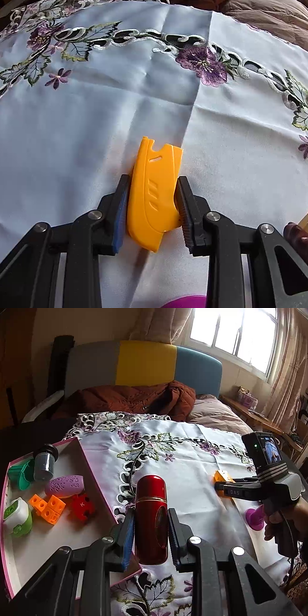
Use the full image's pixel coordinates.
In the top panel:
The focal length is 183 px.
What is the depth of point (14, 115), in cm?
14.0
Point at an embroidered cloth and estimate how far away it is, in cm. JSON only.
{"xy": [95, 104], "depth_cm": 15.0}
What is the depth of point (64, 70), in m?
0.167
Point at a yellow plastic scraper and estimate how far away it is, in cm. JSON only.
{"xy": [152, 193], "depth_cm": 9.8}
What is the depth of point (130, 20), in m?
0.216
